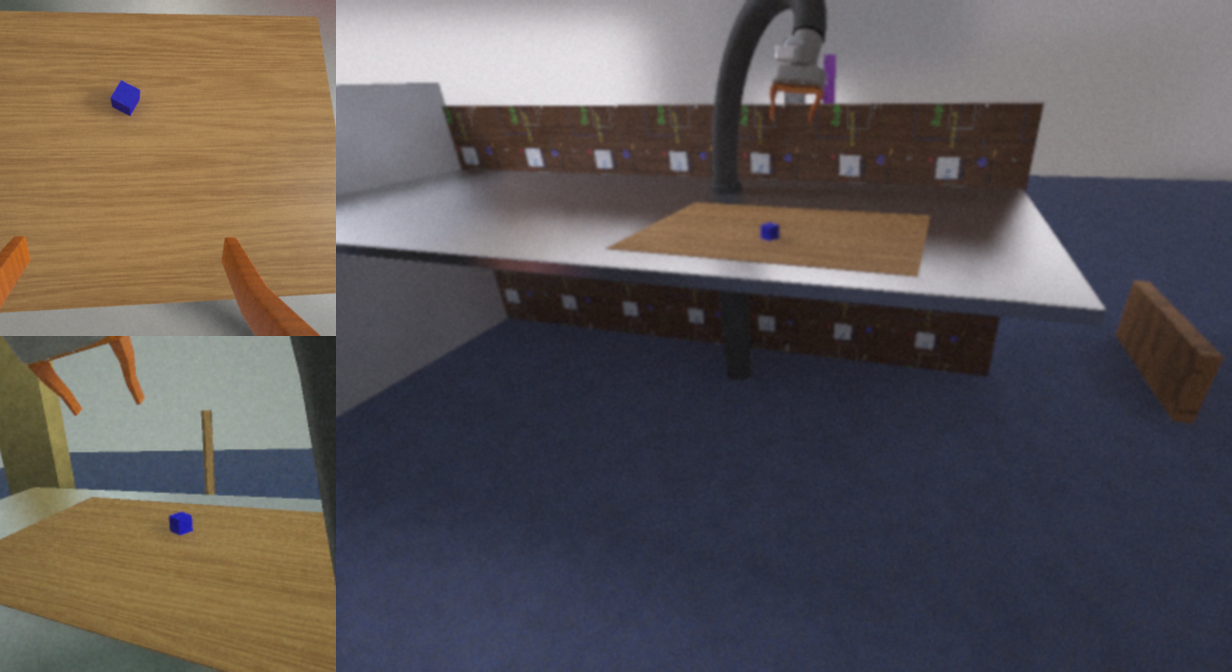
> I'd like the distance from the camera to the cube at pixel 125,98. Report lengths in millimetres. Roughly is fine.
303 millimetres, roughly.
> How far back from the lens is the point at 26,296? Report lengths in millimetres. Roughly is fine.
Roughly 274 millimetres from the viewpoint.
> What depth does the camera see the point at 188,249 at? Report lengths in millimetres. Roughly is fine.
310 millimetres or so.
> please estimate depth for the point at 150,270
Report lengths in millimetres. Roughly is fine.
That's 300 millimetres.
